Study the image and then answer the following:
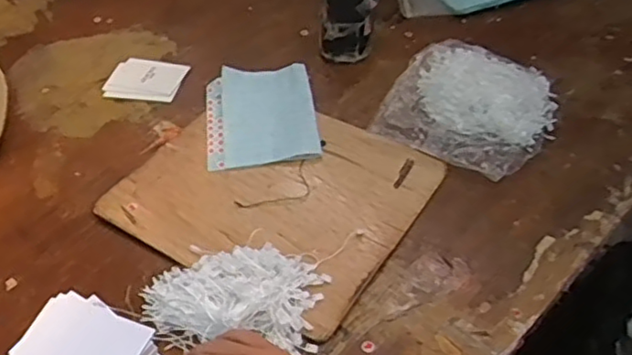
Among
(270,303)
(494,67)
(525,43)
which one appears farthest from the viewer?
(525,43)

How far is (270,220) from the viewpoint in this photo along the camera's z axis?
0.628 metres

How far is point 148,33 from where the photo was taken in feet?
2.853

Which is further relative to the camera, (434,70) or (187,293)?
(434,70)

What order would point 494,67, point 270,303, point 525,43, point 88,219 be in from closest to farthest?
point 270,303 → point 88,219 → point 494,67 → point 525,43

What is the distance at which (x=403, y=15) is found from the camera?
0.852 metres

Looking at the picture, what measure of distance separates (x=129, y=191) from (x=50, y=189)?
0.089m

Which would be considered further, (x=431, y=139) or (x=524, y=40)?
(x=524, y=40)

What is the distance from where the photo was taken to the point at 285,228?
61.9 centimetres

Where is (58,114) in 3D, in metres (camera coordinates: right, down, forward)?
(-0.311, -0.076, 0.760)

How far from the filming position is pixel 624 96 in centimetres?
73.7

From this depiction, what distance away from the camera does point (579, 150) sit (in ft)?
2.237

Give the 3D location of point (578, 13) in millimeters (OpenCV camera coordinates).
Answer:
(347, -217, 851)

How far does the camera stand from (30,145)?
723 millimetres

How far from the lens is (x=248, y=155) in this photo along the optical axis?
691mm

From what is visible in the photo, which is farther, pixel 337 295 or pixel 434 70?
pixel 434 70

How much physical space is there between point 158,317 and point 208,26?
0.469 m

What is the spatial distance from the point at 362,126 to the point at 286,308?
0.858ft

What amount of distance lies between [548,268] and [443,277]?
0.097 m

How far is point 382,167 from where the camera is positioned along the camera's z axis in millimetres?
671

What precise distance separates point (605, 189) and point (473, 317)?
0.687ft

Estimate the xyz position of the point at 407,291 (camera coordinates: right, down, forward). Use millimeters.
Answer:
(81, 101, 569)

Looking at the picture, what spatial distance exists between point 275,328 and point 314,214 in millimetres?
134
